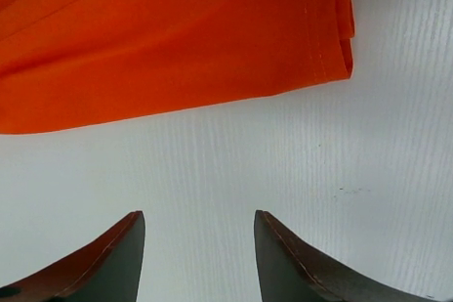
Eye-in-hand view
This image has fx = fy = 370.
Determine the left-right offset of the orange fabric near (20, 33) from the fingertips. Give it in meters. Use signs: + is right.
-0.134
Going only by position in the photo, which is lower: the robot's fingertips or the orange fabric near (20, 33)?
the robot's fingertips
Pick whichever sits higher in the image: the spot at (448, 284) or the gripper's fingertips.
the gripper's fingertips
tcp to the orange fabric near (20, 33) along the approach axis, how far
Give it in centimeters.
17.6
